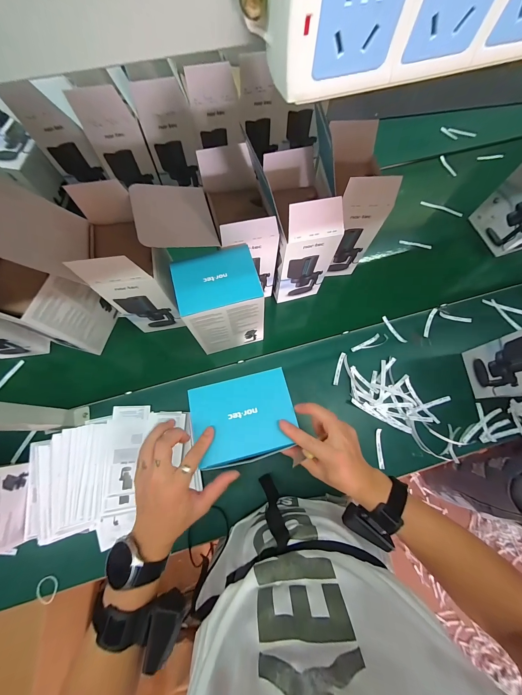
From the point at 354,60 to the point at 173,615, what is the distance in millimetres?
474

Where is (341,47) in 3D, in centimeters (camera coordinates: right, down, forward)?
(3.2, -12.1, 10.4)

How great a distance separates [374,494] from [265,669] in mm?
217

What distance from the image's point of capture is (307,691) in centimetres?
19.7

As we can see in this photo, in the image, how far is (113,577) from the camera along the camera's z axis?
29.4 centimetres

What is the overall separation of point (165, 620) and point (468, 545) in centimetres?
35.9

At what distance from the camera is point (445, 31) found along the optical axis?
0.357ft

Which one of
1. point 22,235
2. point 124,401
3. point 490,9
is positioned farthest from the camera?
point 124,401

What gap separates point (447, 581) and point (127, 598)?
37.1 centimetres

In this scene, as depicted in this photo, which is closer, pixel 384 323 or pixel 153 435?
pixel 153 435

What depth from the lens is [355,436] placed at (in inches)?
15.00

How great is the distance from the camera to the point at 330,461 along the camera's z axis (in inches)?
13.38

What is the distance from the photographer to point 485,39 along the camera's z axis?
0.380 ft

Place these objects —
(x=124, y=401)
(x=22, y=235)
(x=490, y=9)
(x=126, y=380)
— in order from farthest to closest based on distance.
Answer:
1. (x=126, y=380)
2. (x=124, y=401)
3. (x=22, y=235)
4. (x=490, y=9)

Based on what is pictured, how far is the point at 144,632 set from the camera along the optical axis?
0.933ft

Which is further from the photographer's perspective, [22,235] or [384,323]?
[384,323]

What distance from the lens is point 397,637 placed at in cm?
22.3

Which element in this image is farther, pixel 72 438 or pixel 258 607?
pixel 72 438

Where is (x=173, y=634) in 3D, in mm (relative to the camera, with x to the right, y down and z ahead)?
(-97, 318, 286)

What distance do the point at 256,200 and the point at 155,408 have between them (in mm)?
515

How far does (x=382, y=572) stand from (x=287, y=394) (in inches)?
10.07

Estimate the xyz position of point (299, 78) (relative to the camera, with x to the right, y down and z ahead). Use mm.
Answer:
(17, -115, 110)

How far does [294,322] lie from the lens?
84.3cm
